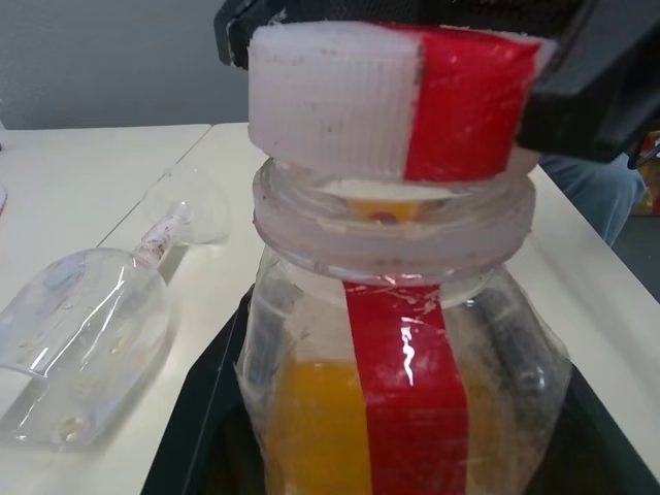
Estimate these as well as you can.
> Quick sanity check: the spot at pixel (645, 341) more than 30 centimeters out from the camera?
No
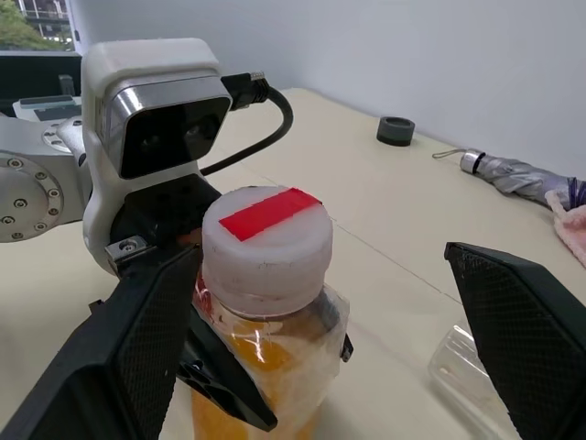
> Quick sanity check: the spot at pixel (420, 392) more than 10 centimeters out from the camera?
Yes
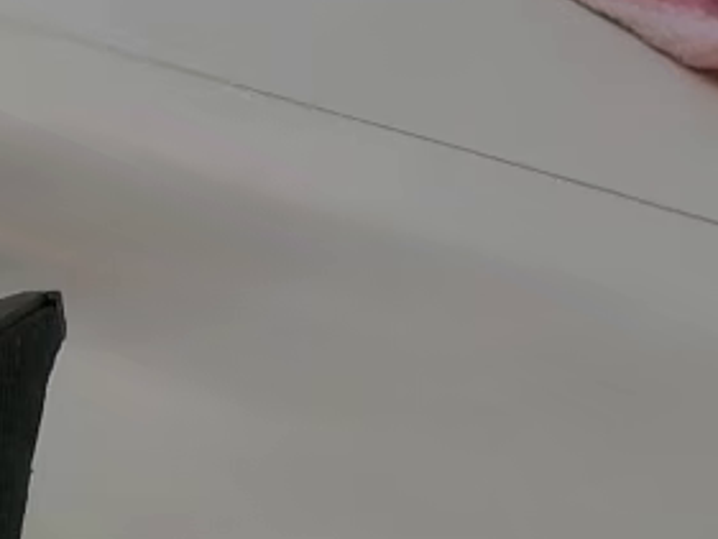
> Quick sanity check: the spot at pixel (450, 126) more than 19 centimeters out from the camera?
Yes
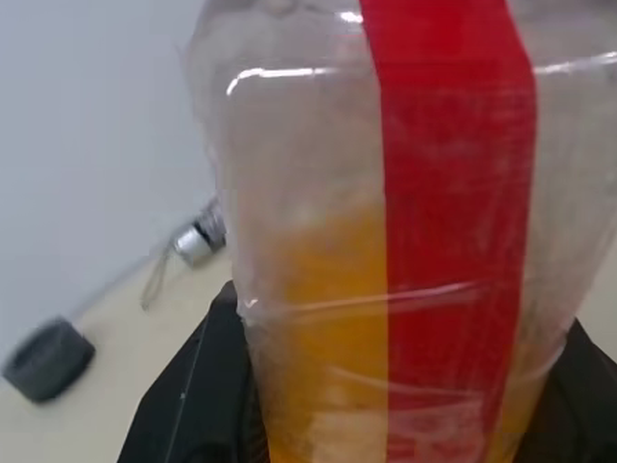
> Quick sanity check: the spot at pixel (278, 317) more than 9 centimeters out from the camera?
No
